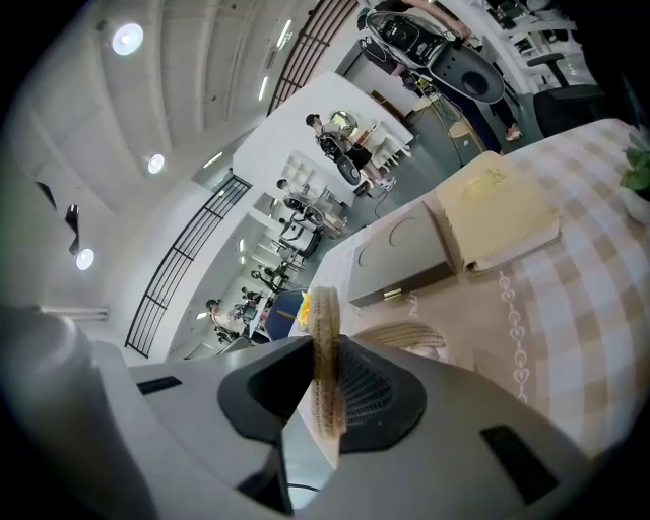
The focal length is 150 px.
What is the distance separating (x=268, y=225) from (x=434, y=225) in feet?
15.797

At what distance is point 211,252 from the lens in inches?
140.48

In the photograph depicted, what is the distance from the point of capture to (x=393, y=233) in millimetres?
343

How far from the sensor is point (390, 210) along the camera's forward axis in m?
1.957

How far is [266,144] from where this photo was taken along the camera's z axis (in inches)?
121.45

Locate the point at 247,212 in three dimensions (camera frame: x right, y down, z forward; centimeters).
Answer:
(-238.5, -148.4, 420.7)

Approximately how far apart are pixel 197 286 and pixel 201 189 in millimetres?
3104

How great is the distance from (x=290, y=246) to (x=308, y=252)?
1.698ft

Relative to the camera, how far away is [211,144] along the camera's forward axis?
402.6cm

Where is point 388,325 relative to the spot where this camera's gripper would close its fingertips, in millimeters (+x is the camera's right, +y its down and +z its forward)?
(128, 71, 169)

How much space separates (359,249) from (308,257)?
4071 millimetres

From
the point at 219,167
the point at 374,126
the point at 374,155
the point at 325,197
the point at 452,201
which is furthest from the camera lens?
the point at 219,167

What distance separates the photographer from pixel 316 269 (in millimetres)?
3375

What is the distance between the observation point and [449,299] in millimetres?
204

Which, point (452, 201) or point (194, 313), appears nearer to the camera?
point (452, 201)

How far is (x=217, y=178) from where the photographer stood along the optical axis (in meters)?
5.141

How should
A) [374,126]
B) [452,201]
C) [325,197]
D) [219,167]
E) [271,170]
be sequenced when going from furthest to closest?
1. [219,167]
2. [271,170]
3. [325,197]
4. [374,126]
5. [452,201]

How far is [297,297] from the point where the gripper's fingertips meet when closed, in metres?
0.878

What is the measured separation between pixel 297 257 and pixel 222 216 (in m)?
2.633

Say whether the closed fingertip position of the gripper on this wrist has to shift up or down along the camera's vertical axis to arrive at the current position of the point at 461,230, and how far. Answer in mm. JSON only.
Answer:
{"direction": "up", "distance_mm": 104}

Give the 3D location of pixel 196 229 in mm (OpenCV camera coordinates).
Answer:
(-3766, -957, 3615)

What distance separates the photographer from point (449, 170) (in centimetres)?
126.6

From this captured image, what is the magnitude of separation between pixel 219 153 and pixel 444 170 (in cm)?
690.5

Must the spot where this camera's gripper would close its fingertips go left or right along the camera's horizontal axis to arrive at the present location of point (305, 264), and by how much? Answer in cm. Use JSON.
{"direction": "left", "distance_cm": 61.0}

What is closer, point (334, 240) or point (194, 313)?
point (334, 240)

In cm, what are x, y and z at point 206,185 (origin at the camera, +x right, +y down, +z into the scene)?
(-469.0, -300.5, 473.5)
